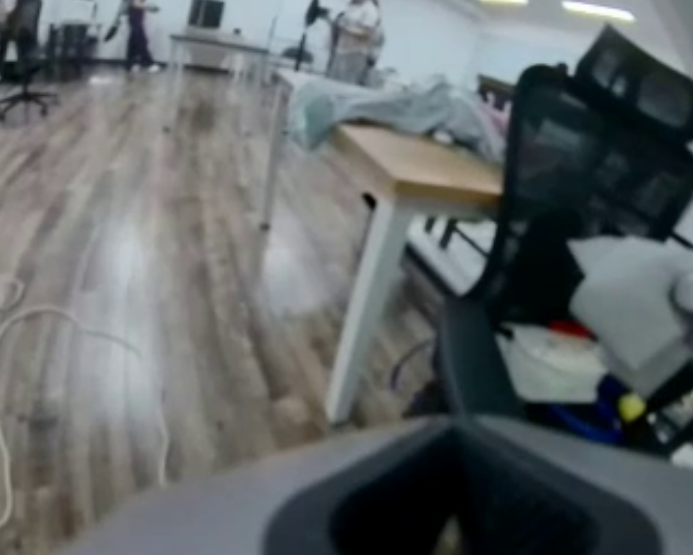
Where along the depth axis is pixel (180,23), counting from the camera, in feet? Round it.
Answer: 13
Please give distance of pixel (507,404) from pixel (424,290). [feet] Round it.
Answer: 4
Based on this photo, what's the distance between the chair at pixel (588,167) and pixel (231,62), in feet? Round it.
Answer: 19
